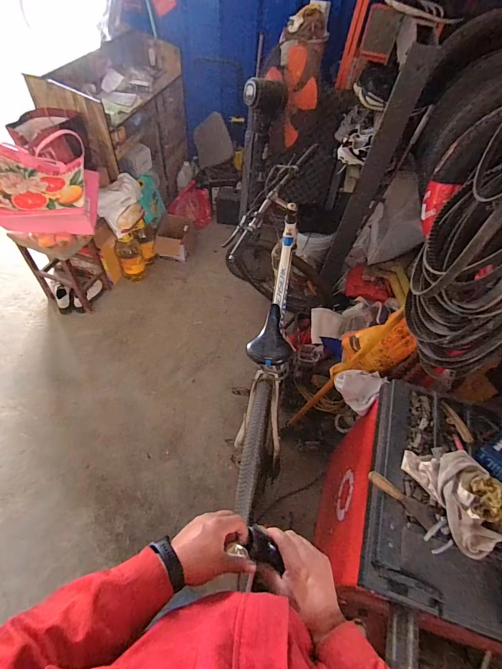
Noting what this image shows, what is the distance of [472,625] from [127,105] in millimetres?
2494

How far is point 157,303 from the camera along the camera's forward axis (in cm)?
206.9

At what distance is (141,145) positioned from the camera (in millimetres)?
2070

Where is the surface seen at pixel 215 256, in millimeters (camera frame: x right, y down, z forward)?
(-231, -513, 2237)

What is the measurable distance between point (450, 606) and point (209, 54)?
281.9 cm

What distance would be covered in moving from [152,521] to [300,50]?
7.190 feet

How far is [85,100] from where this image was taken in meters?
1.646

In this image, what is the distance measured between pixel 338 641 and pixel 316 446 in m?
1.121

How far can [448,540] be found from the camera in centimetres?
75.1

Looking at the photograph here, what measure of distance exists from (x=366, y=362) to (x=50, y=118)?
1890mm

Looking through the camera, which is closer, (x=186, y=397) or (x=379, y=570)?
(x=379, y=570)

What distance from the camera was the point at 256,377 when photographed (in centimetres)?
126.9

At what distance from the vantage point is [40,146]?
1621mm

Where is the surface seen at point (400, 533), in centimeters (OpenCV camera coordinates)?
(34.0, 45.4, 77.5)

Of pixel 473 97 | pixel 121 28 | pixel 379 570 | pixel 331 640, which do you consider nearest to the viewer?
pixel 331 640

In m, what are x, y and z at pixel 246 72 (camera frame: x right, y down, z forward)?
(-0.027, -1.655, 2.145)

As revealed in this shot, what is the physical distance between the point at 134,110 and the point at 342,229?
136.8 centimetres

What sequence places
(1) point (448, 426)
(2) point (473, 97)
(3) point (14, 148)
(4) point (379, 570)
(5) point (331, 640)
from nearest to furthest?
(5) point (331, 640)
(4) point (379, 570)
(1) point (448, 426)
(2) point (473, 97)
(3) point (14, 148)

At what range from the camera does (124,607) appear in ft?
1.349

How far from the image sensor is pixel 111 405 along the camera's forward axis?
5.620 feet

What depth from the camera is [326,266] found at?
193.1 cm

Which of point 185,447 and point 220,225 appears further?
point 220,225

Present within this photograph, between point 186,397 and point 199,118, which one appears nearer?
point 186,397
